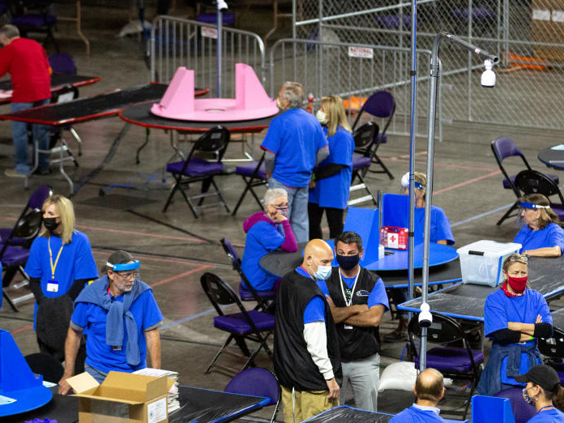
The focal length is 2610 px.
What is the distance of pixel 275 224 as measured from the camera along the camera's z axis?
63.9 ft

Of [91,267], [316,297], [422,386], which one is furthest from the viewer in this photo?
[91,267]

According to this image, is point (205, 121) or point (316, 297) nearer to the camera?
point (316, 297)

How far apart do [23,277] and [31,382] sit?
921 centimetres

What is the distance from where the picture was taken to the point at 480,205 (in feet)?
91.2

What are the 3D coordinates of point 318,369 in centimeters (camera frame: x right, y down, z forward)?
(21, 91, 1505)

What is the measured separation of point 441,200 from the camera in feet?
92.6

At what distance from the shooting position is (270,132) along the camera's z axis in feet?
75.4

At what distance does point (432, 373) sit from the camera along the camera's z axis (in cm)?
1206

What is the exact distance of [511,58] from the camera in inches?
1599

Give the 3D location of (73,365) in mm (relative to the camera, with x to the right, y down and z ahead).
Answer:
(-1241, 918, 15517)

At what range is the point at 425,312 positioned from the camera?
1326 centimetres

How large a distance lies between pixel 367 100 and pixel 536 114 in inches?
226

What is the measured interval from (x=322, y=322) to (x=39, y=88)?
15.9 meters

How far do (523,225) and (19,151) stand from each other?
36.2ft

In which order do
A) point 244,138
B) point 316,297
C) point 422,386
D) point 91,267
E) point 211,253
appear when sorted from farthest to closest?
point 244,138 → point 211,253 → point 91,267 → point 316,297 → point 422,386

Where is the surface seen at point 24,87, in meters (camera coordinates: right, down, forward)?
(-2.97, -1.43, 30.11)

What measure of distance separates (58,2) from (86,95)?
16.2 m

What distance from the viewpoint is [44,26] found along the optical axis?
152ft

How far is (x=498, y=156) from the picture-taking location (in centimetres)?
2587

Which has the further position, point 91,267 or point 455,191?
point 455,191

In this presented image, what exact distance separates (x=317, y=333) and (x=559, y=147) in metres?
12.2

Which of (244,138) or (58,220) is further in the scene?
(244,138)
